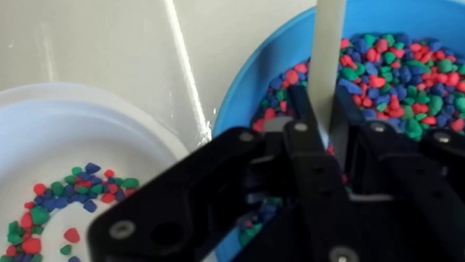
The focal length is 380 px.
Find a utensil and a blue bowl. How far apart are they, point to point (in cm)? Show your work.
Utensil: at (329, 24), depth ≈ 15.3 cm
Blue bowl: at (432, 7), depth ≈ 18.7 cm
Gap in the image plane ≈ 5.9 cm
Depth gap = 18.7 − 15.3 = 3.4 cm
Straight-line distance = √(gap in the image plane² + depth gap²) = √(5.9² + 3.4²) = 6.8 cm
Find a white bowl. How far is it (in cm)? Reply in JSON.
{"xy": [67, 95], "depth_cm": 18.1}
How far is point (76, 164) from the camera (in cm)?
22.2
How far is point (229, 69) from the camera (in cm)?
24.2
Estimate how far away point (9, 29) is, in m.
0.247
